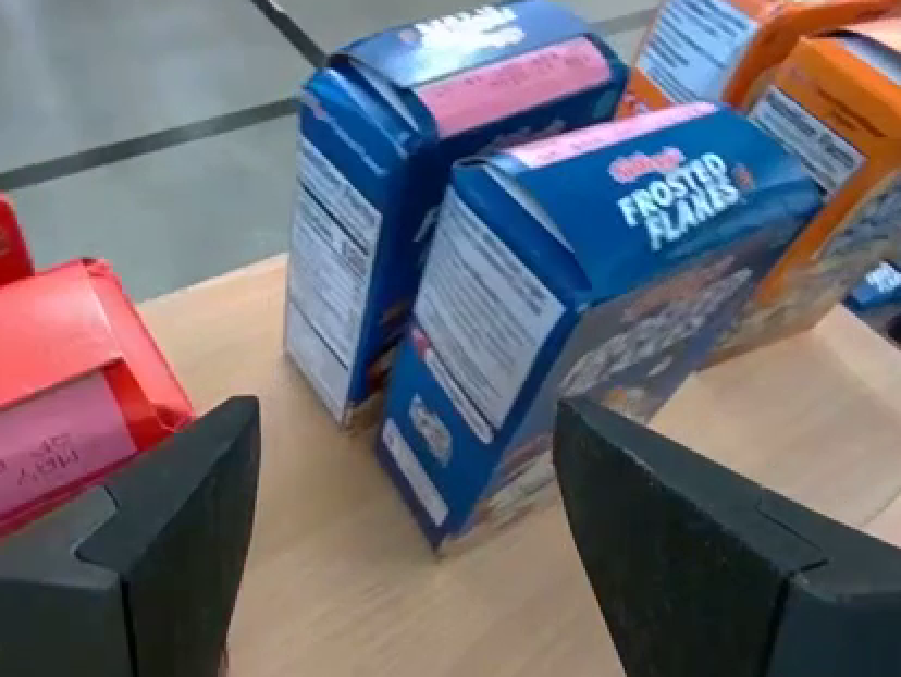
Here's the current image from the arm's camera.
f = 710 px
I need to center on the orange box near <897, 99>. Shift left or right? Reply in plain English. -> Horizontally, the orange box near <897, 99> is offset from the gripper to the right.
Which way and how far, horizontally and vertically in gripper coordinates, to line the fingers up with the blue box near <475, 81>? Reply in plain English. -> The alignment correction needed for the blue box near <475, 81> in gripper coordinates is 1.7 centimetres to the right and 4.9 centimetres up.
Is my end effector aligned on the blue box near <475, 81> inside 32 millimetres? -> no
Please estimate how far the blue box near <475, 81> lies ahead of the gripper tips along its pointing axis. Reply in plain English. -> Only counting the approach direction, the blue box near <475, 81> is forward of the fingertip plane by 6.6 centimetres.
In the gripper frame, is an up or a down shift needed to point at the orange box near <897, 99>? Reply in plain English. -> To aim directly at the orange box near <897, 99>, the end effector must shift, in its own frame, up.
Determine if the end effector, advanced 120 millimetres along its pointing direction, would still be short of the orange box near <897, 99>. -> no
